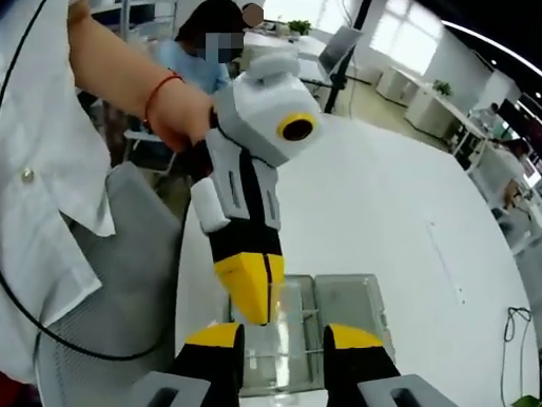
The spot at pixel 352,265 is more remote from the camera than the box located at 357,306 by 3 in.
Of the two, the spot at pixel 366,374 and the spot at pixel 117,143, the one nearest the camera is the spot at pixel 366,374.
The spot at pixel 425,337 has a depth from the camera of 11 in.
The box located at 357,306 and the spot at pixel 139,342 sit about 12 in from each other.
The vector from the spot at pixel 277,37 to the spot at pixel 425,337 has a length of 122 in.
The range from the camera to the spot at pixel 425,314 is 12 in.
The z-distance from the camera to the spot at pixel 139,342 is 8 in.
